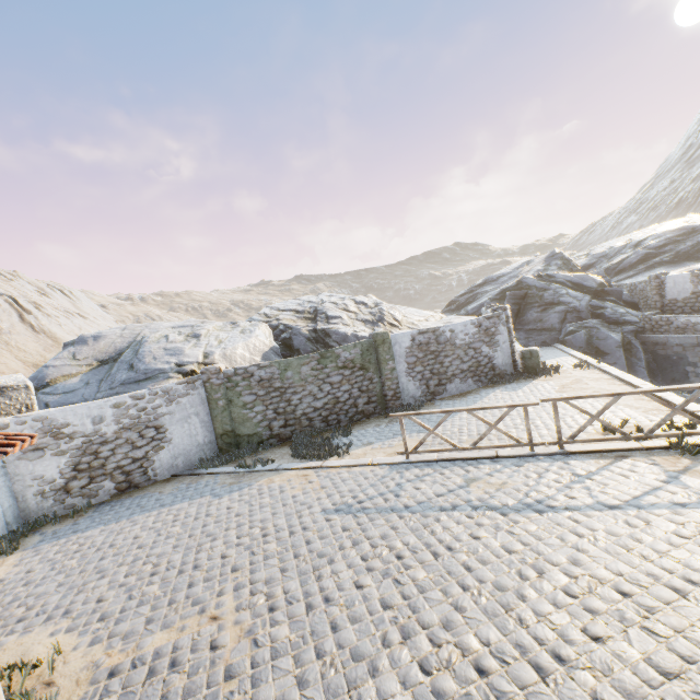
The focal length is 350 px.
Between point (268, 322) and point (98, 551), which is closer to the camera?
point (98, 551)

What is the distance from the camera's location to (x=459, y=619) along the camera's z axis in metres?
4.20

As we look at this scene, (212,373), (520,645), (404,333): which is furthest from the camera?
(404,333)

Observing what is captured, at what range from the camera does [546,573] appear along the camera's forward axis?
462cm

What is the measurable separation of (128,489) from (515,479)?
1093 cm

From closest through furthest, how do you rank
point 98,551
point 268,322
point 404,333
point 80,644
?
point 80,644, point 98,551, point 404,333, point 268,322

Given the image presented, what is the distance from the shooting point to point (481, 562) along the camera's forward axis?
5.04m

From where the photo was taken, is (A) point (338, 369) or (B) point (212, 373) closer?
(B) point (212, 373)

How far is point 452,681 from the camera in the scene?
352 centimetres

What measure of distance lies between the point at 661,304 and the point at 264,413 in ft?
71.7

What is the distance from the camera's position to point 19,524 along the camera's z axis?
939cm

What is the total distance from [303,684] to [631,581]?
4043 mm

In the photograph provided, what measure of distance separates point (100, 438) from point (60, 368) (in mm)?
6071

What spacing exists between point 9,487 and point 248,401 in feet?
21.5

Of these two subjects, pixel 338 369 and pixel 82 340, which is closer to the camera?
pixel 338 369

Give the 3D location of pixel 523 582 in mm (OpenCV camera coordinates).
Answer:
(2258, 3027, 4559)

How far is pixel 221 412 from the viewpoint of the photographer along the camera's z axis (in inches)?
474

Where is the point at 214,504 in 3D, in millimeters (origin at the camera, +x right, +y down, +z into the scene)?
(-3347, 3835, 8672)

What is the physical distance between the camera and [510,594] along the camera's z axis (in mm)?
4414

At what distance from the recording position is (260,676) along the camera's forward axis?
3979 mm

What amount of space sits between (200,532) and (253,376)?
573cm

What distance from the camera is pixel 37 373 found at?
1386cm

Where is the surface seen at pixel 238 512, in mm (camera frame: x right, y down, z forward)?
(-2545, 3723, 8023)
